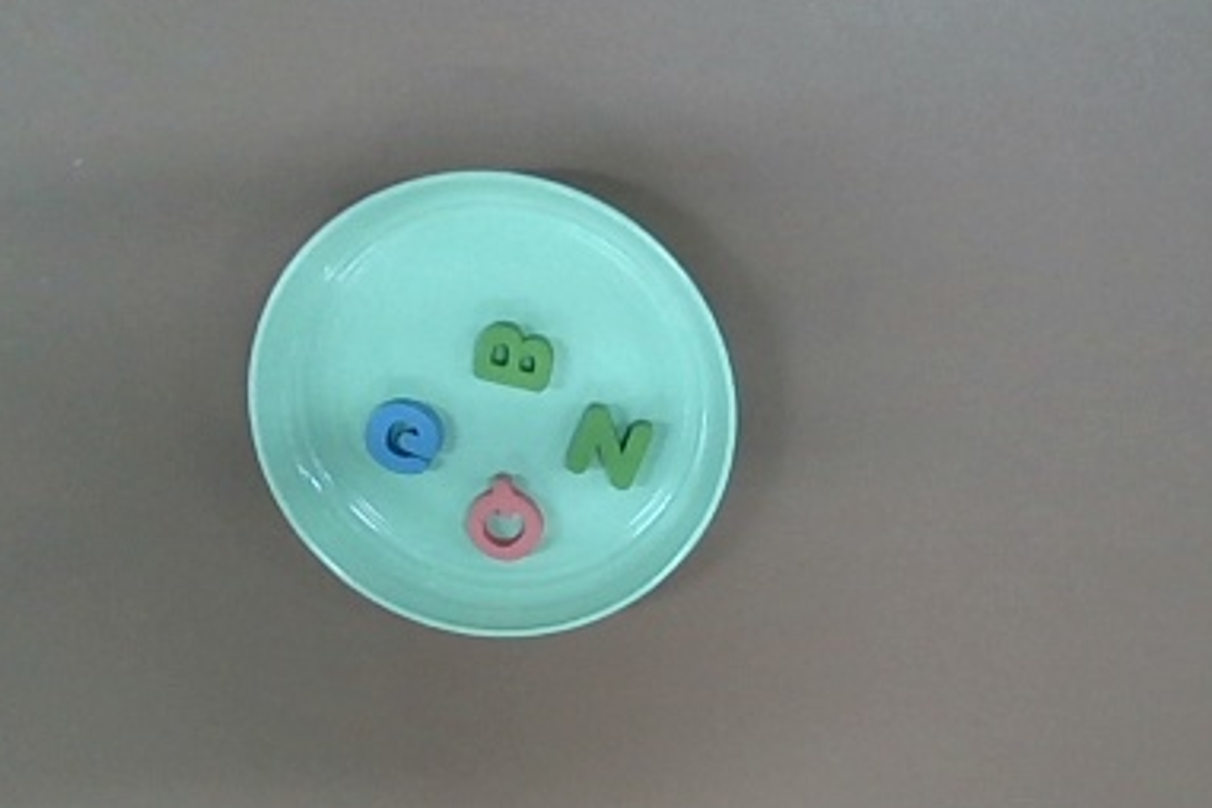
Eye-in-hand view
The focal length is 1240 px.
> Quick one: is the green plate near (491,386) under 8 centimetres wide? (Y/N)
N
